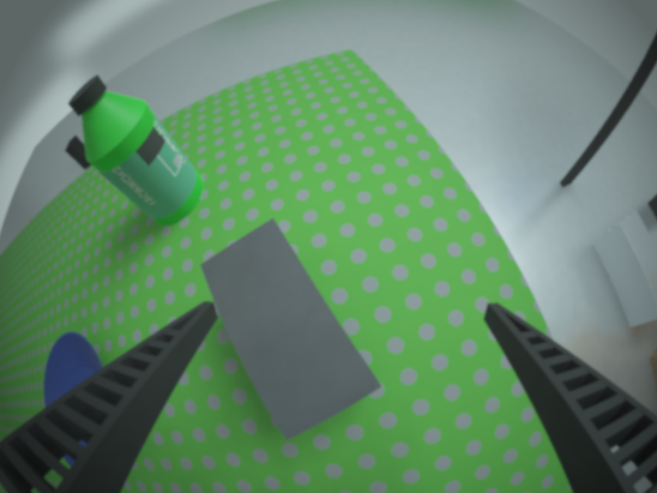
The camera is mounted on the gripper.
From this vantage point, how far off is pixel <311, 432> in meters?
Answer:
That's 0.151m.
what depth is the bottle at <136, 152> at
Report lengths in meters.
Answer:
0.160m or so.
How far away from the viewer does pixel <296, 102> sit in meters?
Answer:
Maybe 0.283m.
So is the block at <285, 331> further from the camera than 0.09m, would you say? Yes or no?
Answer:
Yes
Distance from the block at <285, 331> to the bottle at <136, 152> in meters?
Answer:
~0.167m
